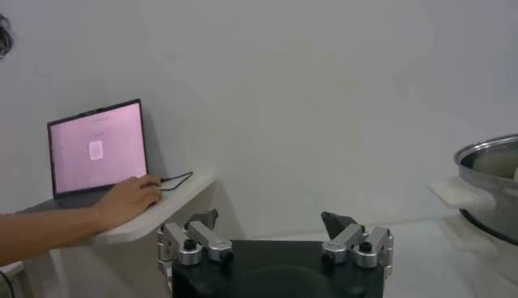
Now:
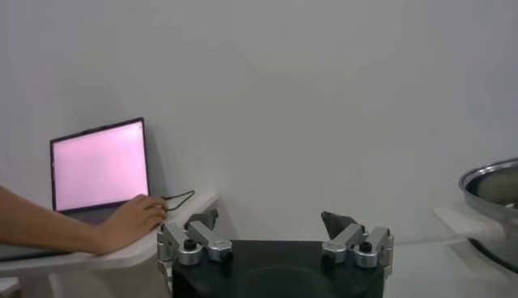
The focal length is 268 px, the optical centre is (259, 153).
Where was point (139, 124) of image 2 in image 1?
[136, 105]
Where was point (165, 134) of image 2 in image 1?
[162, 114]
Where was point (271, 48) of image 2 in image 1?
[268, 26]
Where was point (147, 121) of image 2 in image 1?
[144, 103]
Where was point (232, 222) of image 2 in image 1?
[231, 202]
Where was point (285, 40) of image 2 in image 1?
[283, 17]
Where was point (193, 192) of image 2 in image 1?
[191, 173]
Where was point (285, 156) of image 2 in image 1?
[282, 136]
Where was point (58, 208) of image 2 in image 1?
[58, 190]
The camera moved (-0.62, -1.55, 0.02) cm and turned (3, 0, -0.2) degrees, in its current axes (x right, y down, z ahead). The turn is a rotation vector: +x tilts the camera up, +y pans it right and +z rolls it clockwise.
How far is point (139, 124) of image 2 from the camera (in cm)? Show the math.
Match in image 1: (136, 105)
Lens distortion: small
Corrected for the turn = (136, 105) rotated by (-3, 0, 0.2) degrees = (137, 119)
Disparity in y = 119 − 124 = -5 px, too small to triangulate
Depth by eye ≈ 77.8 cm
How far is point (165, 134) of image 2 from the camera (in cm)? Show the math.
Match in image 1: (162, 114)
Lens distortion: small
Corrected for the turn = (162, 114) rotated by (-3, 0, 0.2) degrees = (163, 128)
Disparity in y = 128 − 134 = -6 px, too small to triangulate
Depth by eye ≈ 79.5 cm
